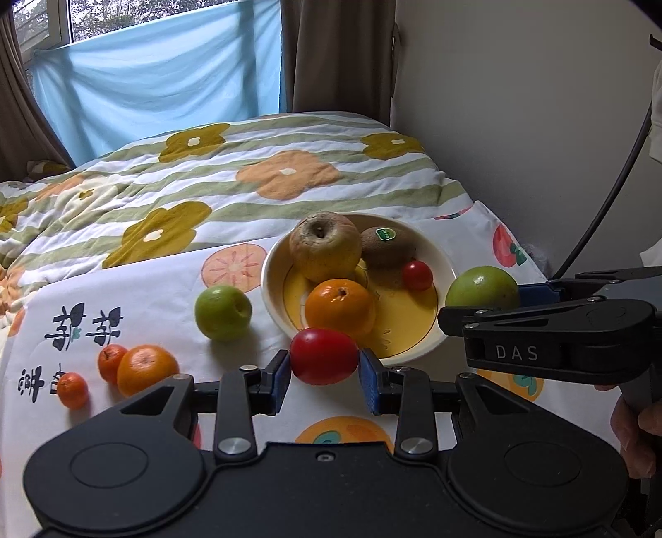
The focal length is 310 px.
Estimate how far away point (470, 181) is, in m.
0.98
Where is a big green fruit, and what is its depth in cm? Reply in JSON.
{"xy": [224, 311], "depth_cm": 25.8}
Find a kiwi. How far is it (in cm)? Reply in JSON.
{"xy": [384, 247], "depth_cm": 32.1}
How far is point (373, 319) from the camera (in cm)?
26.1
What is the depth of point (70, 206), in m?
0.75
